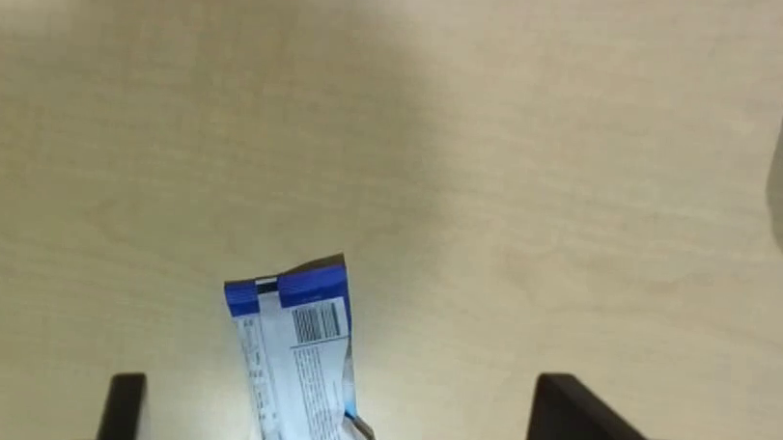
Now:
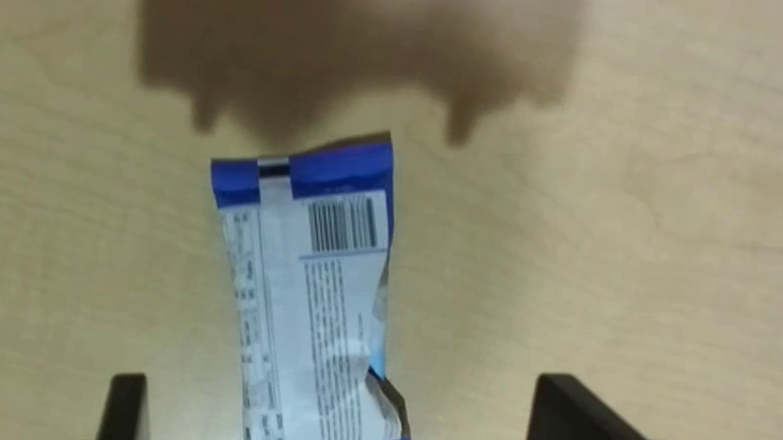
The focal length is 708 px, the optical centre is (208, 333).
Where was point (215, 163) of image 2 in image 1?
[227, 284]
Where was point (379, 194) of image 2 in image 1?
[339, 299]
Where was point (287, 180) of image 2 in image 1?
[276, 294]
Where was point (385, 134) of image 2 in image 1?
[340, 255]
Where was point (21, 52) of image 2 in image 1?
[86, 223]
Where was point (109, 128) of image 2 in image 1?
[151, 267]
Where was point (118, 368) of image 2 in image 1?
[174, 425]
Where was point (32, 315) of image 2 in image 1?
hidden
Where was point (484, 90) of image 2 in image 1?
[404, 221]
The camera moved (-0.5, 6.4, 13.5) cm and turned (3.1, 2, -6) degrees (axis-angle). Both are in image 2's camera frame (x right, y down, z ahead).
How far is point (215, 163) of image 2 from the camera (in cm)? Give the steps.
Match in image 1: (227, 284)
Lens distortion: small
Corrected for the turn = (227, 284) rotated by (-3.1, -2, 6) degrees = (205, 323)
Parallax in y = 323 - 163 = 160 px
Pixels from centre = 323 - 333 = -10 px
Depth = (focal length * move down - pixels from centre * move ahead) / parallax = (708 * 6.4 - (-10) * 13.5) / 160 = (4531.2 - (-135)) / 160 = 4666.2 / 160 = 29.2 cm
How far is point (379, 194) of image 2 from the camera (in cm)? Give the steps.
Match in image 1: (339, 299)
Lens distortion: small
Corrected for the turn = (339, 299) rotated by (-3.1, -2, 6) degrees = (314, 350)
Parallax in y = 350 - 194 = 156 px
Pixels from centre = 350 - 333 = 17 px
Depth = (focal length * move down - pixels from centre * move ahead) / parallax = (708 * 6.4 - 17 * 13.5) / 156 = (4531.2 - 229.5) / 156 = 4301.7 / 156 = 27.6 cm
